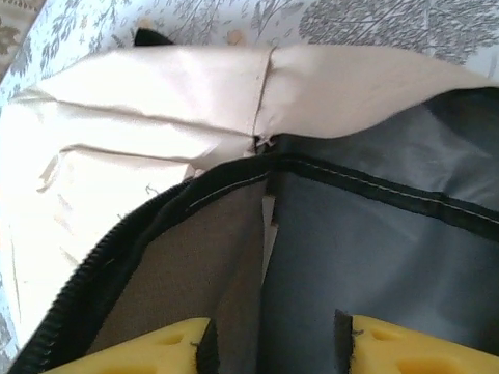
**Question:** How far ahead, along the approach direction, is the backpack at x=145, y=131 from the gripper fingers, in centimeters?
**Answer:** 16.5 cm.

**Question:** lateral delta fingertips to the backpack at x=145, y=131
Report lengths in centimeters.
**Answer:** Left 7.6 cm.

